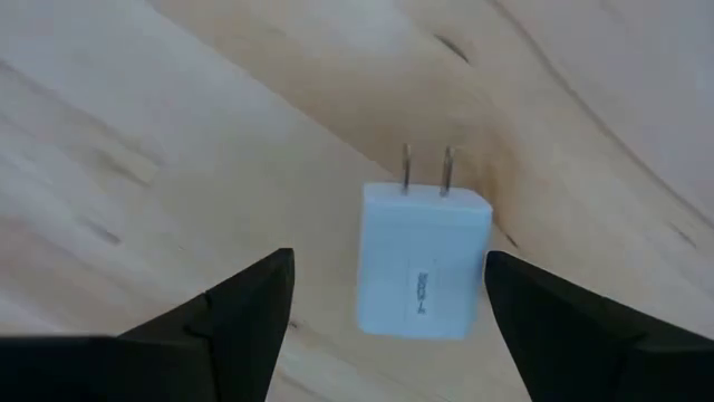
Work out how far left or right the white plug-in charger cube at pixel (424, 274) is from the claw. Report lengths in inches. Return JSON. Positive means right.
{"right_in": 0.4}
